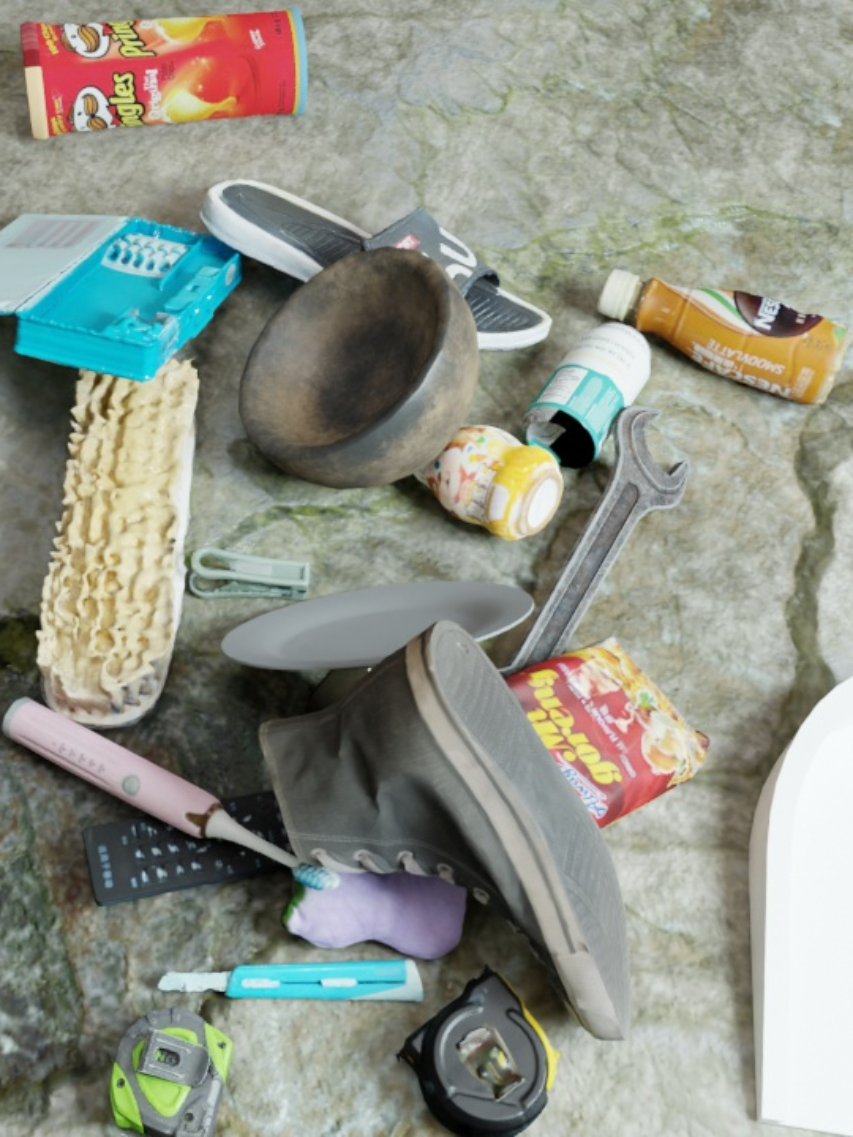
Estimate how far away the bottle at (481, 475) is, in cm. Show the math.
Opposite edges: (438, 455), (557, 509)
Actual size across the line of sight ~ 8.4 cm
Apparent size = sqrt((557 - 438)**2 + (509 - 455)**2) = 131 px
Focal length ~ 1450 px
Depth = focal length * actual size / apparent size = 1450 * 8.4 / 131 = 93.0 cm
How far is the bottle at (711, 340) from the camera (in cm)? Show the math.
Opposite edges: (603, 286), (838, 369)
Actual size across the line of sight ~ 17.3 cm
Apparent size = sqrt((838 - 603)**2 + (369 - 286)**2) = 249 px
Depth = focal length * actual size / apparent size = 1450 * 17.3 / 249 = 100.7 cm
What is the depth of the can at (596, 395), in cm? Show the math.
Opposite edges: (634, 327), (549, 450)
Actual size across the line of sight ~ 10.0 cm
Apparent size = sqrt((634 - 549)**2 + (450 - 327)**2) = 150 px
Depth = focal length * actual size / apparent size = 1450 * 10.0 / 150 = 96.7 cm
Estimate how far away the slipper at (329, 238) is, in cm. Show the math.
Opposite edges: (207, 191), (553, 322)
Actual size across the line of sight ~ 26.0 cm
Apparent size = sqrt((553 - 207)**2 + (322 - 191)**2) = 370 px
Depth = focal length * actual size / apparent size = 1450 * 26.0 / 370 = 101.9 cm
